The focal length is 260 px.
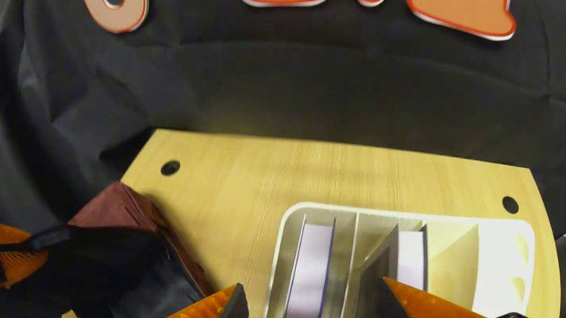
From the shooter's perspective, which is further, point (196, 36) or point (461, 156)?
point (461, 156)

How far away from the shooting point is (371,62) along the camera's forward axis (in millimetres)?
339

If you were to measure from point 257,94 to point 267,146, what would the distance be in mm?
174

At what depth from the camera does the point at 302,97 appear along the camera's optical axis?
0.456 metres

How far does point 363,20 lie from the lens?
0.904 ft

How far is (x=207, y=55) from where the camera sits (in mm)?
397

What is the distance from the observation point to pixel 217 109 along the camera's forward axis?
21.54 inches

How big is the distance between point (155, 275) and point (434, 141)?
63.4 cm

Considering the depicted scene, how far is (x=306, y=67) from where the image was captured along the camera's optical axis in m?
0.383

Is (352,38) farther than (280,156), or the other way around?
(280,156)

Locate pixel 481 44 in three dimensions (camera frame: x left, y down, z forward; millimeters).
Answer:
(-262, -185, 236)

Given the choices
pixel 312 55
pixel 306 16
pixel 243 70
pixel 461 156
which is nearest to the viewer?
pixel 306 16

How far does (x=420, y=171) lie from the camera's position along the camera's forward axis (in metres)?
0.522

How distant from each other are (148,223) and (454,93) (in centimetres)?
55.7

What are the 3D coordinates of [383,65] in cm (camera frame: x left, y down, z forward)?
(-14.5, -16.1, 33.9)

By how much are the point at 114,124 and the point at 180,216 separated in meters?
0.343

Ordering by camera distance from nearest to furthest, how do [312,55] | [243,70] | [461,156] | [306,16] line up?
[306,16], [312,55], [243,70], [461,156]

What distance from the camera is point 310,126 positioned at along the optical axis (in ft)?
1.788

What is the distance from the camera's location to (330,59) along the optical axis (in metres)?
0.355

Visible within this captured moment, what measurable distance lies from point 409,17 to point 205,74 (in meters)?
0.359

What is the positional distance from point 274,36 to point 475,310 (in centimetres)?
48.7

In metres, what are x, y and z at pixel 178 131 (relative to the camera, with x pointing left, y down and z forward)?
(0.301, -0.094, 0.692)

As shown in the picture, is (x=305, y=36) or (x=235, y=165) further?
(x=235, y=165)
